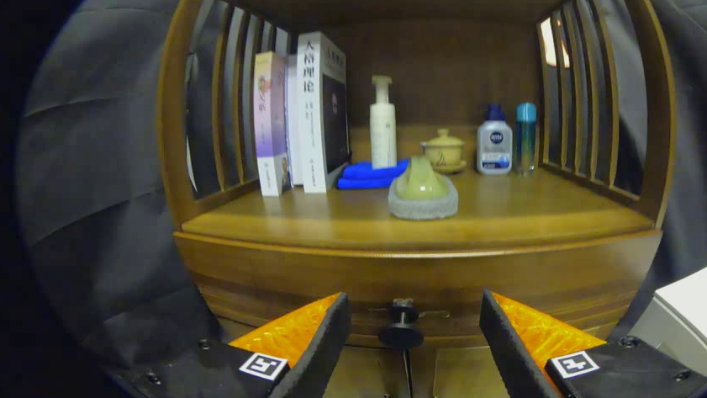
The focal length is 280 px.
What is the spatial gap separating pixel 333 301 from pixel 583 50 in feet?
1.618

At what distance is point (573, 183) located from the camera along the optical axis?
32.1 cm

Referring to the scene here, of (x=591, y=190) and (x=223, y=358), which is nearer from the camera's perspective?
(x=223, y=358)

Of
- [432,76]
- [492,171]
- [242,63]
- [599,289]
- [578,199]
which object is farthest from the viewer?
[432,76]

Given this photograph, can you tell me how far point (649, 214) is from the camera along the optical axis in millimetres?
158

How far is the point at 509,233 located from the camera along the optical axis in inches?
8.06

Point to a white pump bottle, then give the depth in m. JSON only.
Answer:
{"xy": [382, 124], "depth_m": 0.430}

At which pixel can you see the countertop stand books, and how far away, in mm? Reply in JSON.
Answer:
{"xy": [306, 118], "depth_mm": 369}

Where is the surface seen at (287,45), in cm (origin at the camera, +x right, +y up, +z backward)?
(-16.6, 36.8, -49.8)

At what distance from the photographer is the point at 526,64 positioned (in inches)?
16.47

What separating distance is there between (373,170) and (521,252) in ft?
0.863

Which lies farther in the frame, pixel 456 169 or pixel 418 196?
pixel 456 169

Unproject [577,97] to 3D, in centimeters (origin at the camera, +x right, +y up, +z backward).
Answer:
(33.8, 18.7, -29.6)

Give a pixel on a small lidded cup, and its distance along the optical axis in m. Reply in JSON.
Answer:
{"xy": [445, 151], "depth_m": 0.428}

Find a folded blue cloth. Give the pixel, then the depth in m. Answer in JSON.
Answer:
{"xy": [367, 172], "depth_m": 0.405}

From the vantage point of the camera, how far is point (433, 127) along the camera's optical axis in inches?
20.06

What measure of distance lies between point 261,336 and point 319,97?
0.343 metres

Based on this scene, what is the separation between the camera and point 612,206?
213mm

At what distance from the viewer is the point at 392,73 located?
1.623ft

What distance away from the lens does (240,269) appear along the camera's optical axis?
253 mm

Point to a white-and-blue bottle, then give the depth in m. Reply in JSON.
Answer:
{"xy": [494, 140], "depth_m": 0.404}

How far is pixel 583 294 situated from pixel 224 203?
0.451 metres
